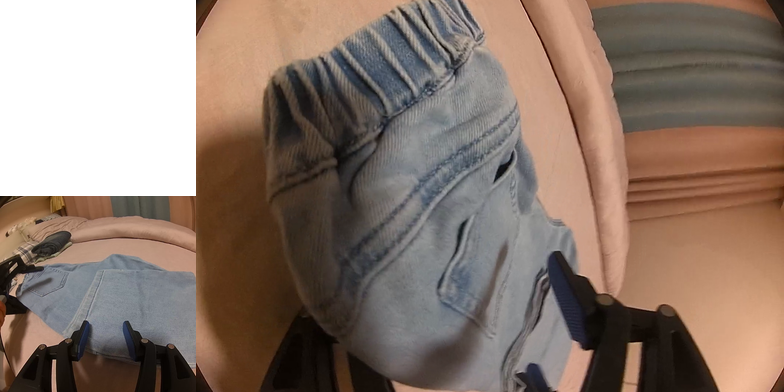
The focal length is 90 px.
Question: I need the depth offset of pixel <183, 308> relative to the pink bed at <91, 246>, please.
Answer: -11.8 inches

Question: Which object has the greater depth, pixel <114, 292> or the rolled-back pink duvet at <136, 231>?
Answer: The rolled-back pink duvet at <136, 231>

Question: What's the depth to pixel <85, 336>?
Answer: 3.6 inches

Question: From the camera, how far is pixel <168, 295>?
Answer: 4.7 inches

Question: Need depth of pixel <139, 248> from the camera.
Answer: 11.5 inches

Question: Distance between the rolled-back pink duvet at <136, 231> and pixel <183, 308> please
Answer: 16.6 inches

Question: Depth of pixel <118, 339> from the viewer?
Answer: 4.1 inches

